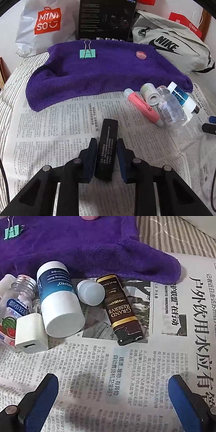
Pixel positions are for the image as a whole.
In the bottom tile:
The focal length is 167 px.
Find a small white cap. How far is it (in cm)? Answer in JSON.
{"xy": [91, 291], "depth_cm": 14.6}
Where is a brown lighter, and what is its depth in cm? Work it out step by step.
Position in the image: (122, 310)
Edges: (107, 313), (130, 305)
Apparent size = √((130 - 107)² + (313 - 305)²) = 24 px
Physical size ≈ 2.2 cm
Depth = focal length × physical size / apparent size = 167 × 2.2 / 24 = 15.3 cm
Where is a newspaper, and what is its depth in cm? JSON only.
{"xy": [137, 392], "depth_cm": 12.3}
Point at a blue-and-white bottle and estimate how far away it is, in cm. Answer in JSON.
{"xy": [58, 300], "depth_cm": 13.2}
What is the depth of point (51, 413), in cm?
11.6
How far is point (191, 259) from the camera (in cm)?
17.4
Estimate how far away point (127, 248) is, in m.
0.14
